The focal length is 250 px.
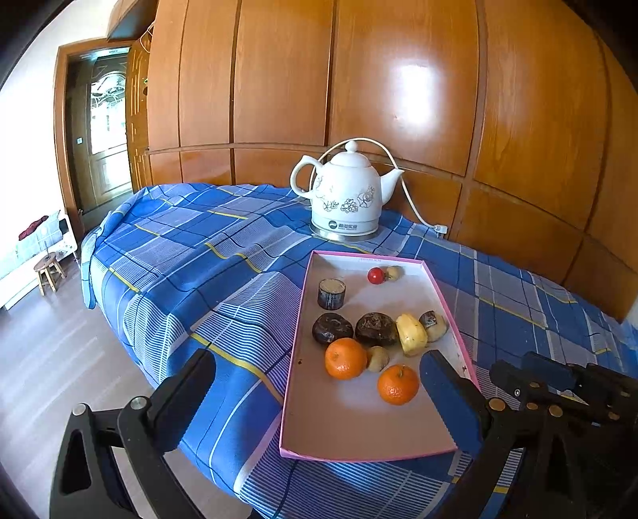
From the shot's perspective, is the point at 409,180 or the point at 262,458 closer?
the point at 262,458

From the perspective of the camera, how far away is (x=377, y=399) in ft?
0.696

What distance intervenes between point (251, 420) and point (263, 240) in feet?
1.098

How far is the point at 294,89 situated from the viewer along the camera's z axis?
1.791 feet

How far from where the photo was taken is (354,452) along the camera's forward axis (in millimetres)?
168

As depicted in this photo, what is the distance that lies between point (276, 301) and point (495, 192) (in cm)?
54.9

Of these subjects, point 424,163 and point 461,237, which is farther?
point 461,237

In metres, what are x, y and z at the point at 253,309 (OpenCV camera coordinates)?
(-0.076, 0.037, 0.284)

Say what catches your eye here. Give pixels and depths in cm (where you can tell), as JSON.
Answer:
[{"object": "pink-rimmed white tray", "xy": [351, 423], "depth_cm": 19.1}, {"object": "red cherry tomato", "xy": [376, 276], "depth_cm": 35.3}, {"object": "small stool", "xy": [44, 268]}, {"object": "white ceramic kettle", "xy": [345, 196], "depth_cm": 43.5}, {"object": "dark cylinder", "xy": [332, 294], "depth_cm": 30.1}]

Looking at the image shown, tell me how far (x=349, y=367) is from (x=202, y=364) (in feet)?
0.498

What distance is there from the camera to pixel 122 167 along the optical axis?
2294 millimetres

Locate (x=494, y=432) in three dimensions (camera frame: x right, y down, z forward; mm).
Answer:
(54, 46, 48)

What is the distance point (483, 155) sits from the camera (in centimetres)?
41.7

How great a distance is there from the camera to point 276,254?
429mm

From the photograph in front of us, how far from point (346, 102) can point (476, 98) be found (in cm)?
33.0

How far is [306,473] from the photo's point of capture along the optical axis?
16.0 centimetres

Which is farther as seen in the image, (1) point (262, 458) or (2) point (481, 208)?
(2) point (481, 208)

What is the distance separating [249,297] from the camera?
12.42 inches
